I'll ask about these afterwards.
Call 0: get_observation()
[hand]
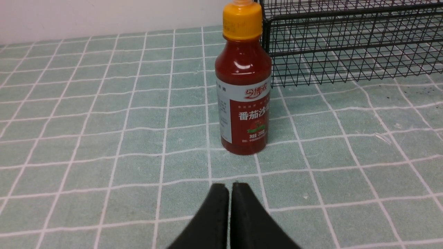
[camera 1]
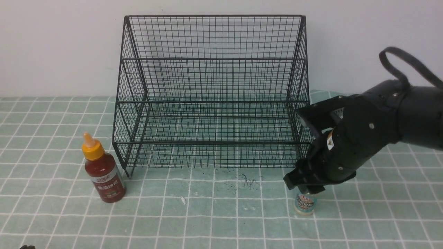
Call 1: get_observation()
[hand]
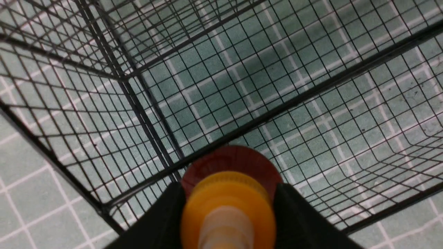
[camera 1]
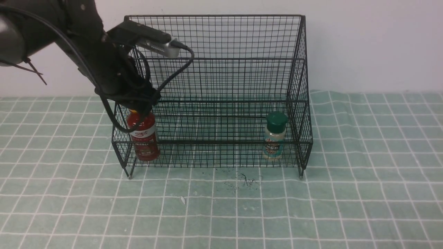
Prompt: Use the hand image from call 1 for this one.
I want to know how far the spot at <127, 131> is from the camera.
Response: 279 millimeters

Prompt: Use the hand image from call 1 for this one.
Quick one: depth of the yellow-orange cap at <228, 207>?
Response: 87 millimeters

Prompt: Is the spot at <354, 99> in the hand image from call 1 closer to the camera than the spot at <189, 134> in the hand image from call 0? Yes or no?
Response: yes

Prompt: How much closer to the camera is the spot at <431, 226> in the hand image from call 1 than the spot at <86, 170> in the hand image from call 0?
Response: 48 millimeters

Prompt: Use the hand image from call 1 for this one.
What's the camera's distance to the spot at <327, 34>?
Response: 266 millimeters

